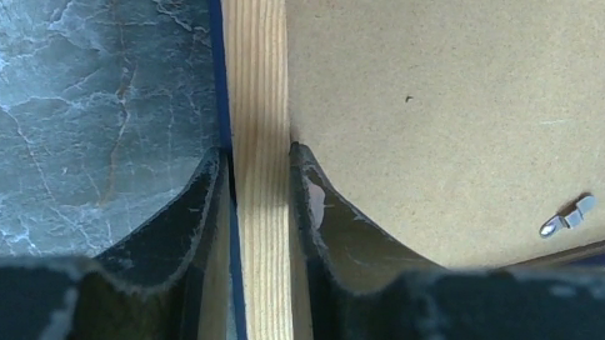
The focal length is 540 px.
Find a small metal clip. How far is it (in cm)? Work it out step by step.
Position in the image: (569, 218)
Edge pixels: (544, 236), (596, 199)
Size in pixels = sqrt((596 - 544)^2 + (236 - 199)^2) = 64 px
Real size: about 2.4 cm
Depth = focal length * real size / size in pixels = 540 * 2.4 / 64 = 20.2 cm
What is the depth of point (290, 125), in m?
0.144
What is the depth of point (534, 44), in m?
0.164
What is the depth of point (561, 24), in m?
0.164
